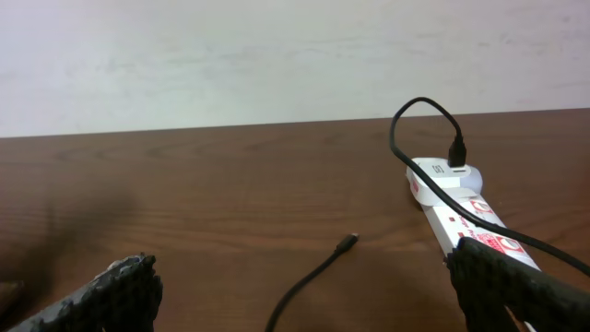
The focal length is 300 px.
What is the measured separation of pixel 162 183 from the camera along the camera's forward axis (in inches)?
17.88

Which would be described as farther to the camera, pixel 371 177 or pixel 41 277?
pixel 371 177

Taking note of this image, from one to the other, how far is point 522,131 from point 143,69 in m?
0.700

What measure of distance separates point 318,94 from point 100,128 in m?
0.487

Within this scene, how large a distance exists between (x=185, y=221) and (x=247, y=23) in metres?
0.361

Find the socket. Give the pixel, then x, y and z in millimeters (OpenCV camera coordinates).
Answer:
(445, 219), at (156, 56, 301)

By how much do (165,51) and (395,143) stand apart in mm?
456

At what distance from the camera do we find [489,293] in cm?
7.7

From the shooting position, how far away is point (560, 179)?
0.384 meters

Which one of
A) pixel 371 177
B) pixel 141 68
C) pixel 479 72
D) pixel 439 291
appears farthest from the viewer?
pixel 141 68

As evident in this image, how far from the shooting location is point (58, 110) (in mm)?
646

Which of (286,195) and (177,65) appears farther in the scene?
(177,65)

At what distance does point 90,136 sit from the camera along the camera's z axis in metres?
0.650

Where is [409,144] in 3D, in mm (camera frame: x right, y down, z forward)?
(195, -34, 495)

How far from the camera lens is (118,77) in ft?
1.963

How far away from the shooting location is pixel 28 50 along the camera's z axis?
586mm

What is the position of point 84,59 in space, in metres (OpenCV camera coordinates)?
(-0.410, -0.208, 0.585)

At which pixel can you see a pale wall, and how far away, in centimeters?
[276, 55], 55.3 centimeters

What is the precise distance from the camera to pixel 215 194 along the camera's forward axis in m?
0.421
